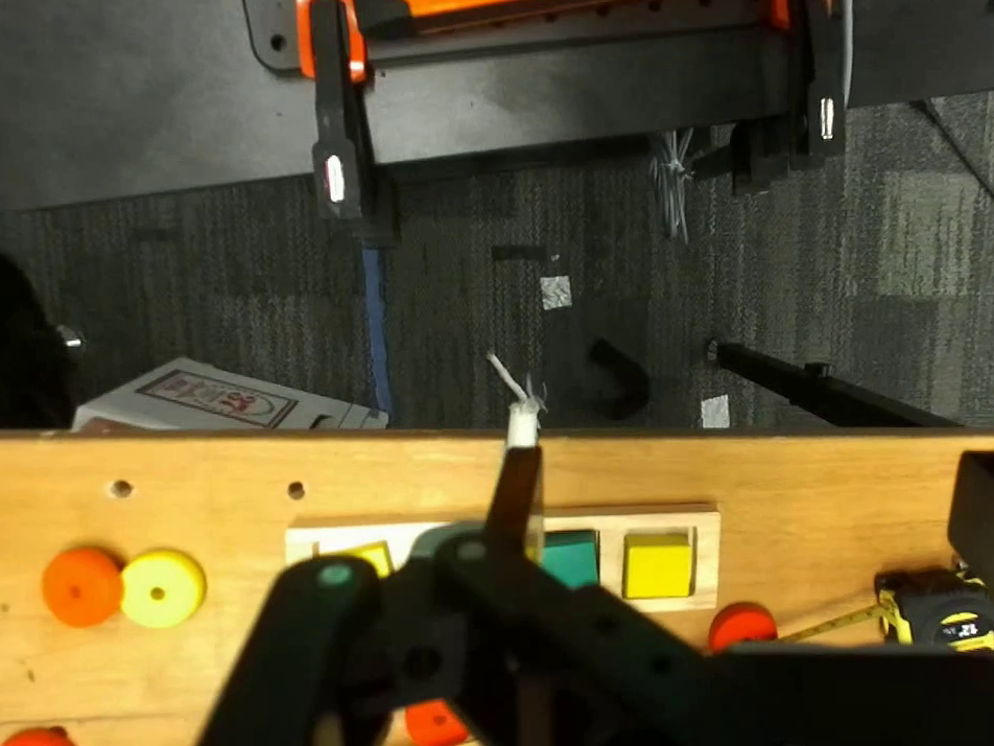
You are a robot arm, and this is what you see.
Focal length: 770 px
- Suppose someone rolled the yellow square directly at the tape measure. Would it head toward the left or right of the photo?
- Right
- In a photo editor, should I drag the yellow square left or right to bring it horizontally closer to the tape measure?
- Right
